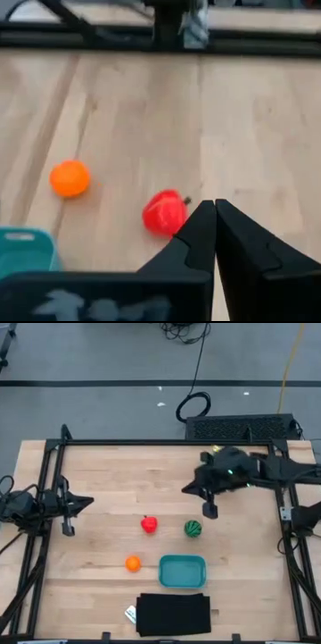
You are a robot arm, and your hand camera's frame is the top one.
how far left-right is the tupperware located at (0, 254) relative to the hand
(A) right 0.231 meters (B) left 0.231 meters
B

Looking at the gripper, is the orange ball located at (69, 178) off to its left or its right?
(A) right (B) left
B

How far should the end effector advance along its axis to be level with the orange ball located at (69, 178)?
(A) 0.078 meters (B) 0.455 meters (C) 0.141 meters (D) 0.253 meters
D

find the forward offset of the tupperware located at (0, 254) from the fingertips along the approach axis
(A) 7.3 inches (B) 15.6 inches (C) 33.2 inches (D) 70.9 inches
A

